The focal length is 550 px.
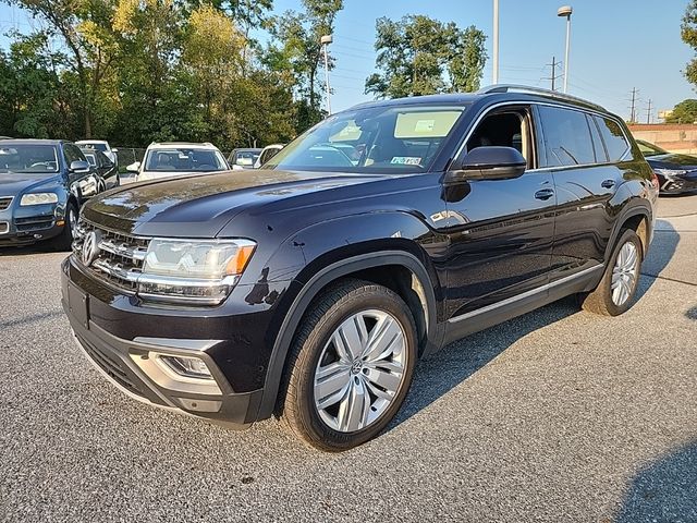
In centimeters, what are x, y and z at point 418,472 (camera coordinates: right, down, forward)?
(32, 95, 246)

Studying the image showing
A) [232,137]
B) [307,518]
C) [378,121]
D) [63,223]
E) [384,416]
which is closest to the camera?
[307,518]

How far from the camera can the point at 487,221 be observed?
3.07 meters

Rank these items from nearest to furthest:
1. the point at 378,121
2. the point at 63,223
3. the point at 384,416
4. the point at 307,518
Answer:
the point at 307,518
the point at 384,416
the point at 378,121
the point at 63,223

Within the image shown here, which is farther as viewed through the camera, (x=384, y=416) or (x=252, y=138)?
(x=252, y=138)

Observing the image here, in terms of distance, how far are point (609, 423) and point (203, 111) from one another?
120 ft

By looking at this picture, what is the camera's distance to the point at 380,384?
2.66m

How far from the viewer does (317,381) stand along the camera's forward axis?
7.95 ft

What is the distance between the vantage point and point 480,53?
55.0 m

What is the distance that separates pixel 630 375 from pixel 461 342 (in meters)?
1.12

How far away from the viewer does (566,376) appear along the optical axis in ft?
11.4

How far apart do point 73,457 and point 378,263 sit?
5.52ft

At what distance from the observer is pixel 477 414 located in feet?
9.73

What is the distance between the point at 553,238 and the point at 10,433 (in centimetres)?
335

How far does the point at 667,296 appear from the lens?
527cm

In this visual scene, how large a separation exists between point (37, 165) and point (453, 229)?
734cm

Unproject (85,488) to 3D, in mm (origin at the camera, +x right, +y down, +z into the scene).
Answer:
(-1112, 960, 2307)

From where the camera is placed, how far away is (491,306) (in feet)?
10.7

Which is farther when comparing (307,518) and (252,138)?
(252,138)

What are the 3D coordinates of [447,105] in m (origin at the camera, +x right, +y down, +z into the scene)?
(0.63, -1.00, 3.49)

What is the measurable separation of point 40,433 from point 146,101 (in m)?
35.3

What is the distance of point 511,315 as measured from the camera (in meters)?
3.45

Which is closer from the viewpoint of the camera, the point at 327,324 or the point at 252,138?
the point at 327,324
